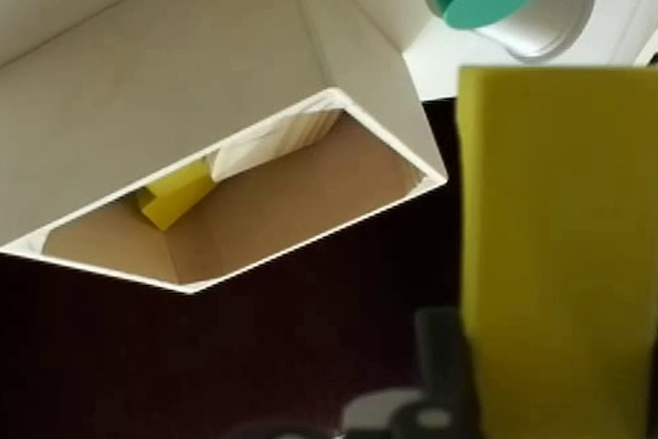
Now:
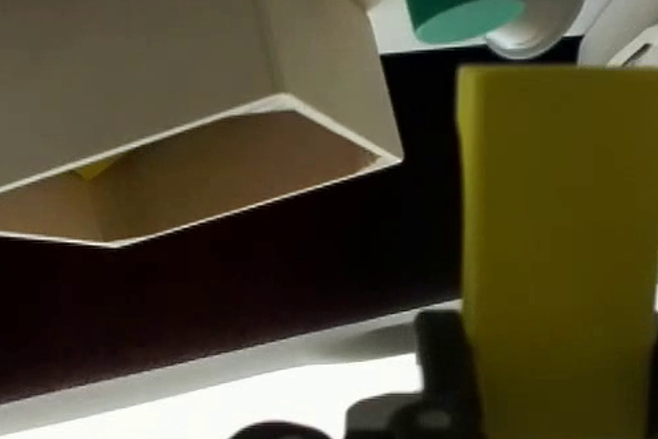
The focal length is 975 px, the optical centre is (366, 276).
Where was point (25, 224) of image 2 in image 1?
[113, 260]
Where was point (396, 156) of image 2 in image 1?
[441, 175]
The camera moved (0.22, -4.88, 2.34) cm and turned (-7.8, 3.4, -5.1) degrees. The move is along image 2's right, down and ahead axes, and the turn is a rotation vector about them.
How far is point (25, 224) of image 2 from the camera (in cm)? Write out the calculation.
Same point in image 1: (113, 260)
Lens distortion: small
Without the rotation = (113, 260) rotated by (7.8, -3.4, 5.1) degrees = (55, 99)
Disparity in y = 99 - 224 = -125 px
Pixels from centre = 99 - 276 = -177 px
Depth = (focal length · move down - pixels from centre · move ahead) / disparity = (975 · (-4.88) - (-177) · 2.34) / (-125) = (-4758 - (-414.18)) / (-125) = -4343.82 / (-125) = 34.8 cm
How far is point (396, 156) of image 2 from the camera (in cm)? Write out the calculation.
Same point in image 1: (441, 175)
Lens distortion: small
Without the rotation = (441, 175) rotated by (7.8, -3.4, 5.1) degrees = (399, 43)
Disparity in y = 43 - 156 = -113 px
Pixels from centre = 43 - 276 = -233 px
Depth = (focal length · move down - pixels from centre · move ahead) / disparity = (975 · (-4.88) - (-233) · 2.34) / (-113) = (-4758 - (-545.22)) / (-113) = -4212.78 / (-113) = 37.3 cm
